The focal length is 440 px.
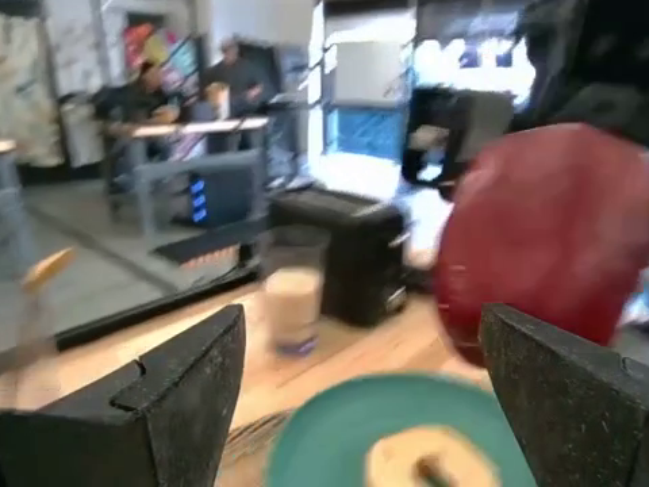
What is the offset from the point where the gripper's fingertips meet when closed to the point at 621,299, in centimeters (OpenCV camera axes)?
(7.6, -0.4, 1.6)

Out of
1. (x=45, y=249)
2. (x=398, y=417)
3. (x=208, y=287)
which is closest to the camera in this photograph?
(x=398, y=417)

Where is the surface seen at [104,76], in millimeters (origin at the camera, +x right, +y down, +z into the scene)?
(-1942, -1474, 3849)

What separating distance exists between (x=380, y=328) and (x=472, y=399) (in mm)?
211

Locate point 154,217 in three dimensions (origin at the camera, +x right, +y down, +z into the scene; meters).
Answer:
(-1.541, -0.239, 3.964)

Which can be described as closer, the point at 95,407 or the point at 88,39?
the point at 95,407

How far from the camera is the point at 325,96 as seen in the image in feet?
16.027

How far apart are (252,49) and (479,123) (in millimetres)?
4328

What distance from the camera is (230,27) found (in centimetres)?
429.8

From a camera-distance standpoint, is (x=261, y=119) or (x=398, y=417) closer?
(x=398, y=417)

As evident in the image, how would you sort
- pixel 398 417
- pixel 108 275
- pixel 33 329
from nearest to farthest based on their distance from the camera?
pixel 33 329, pixel 398 417, pixel 108 275

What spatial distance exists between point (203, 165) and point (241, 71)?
1046 mm

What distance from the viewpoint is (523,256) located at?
125mm

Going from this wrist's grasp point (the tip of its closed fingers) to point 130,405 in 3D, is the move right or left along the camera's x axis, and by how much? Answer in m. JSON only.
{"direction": "left", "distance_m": 0.036}

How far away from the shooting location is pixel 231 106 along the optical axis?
4.091m

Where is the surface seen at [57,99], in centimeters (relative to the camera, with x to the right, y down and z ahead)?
(-224.4, -120.9, 365.1)

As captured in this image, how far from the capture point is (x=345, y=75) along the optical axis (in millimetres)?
4760

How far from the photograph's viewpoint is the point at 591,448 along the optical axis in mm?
68

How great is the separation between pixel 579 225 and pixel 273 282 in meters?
0.429

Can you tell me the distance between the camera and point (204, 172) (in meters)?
3.591

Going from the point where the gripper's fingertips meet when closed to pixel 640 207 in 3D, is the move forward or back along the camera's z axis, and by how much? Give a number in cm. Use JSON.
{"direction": "forward", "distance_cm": 2.2}

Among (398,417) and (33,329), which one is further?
(398,417)

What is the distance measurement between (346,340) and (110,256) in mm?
3017

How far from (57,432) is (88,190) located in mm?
4902

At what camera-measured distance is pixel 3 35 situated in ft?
11.048

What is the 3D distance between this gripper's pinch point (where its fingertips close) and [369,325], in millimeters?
534

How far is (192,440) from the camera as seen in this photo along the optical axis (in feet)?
0.242
